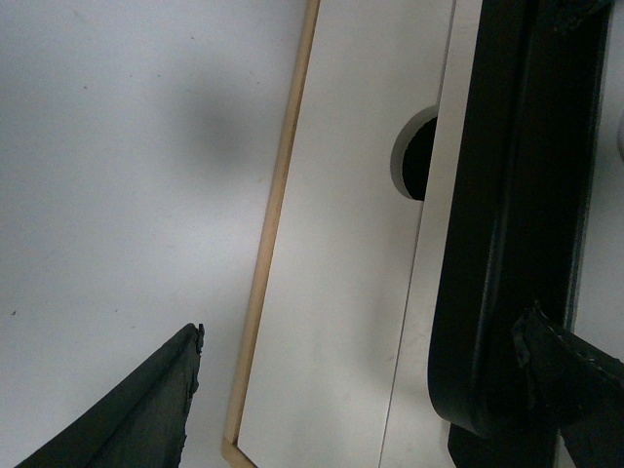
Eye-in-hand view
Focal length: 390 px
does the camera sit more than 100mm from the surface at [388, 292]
Yes.
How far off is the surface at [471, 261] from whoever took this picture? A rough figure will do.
About 98mm.
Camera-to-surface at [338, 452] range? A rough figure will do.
About 162mm.
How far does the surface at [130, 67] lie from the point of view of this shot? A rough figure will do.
About 201mm.
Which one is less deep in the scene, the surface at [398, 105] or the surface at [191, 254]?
The surface at [398, 105].
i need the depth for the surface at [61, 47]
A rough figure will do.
About 183mm.
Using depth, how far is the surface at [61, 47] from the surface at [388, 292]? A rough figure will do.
About 189mm.
